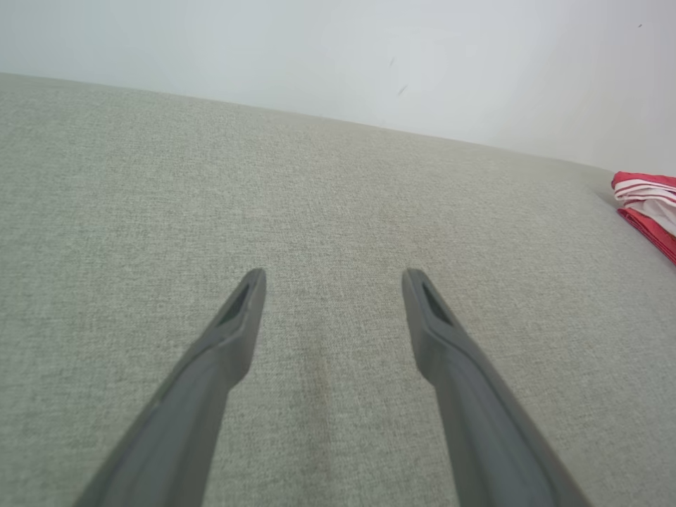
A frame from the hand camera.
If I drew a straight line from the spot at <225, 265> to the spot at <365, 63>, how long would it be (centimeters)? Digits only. 42.6
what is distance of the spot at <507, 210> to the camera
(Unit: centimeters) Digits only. 29.5
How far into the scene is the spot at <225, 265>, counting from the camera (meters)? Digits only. 0.167
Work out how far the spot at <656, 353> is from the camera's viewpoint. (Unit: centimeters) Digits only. 22.7
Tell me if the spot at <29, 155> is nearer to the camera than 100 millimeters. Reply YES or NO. NO
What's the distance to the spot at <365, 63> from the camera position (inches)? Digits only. 18.8
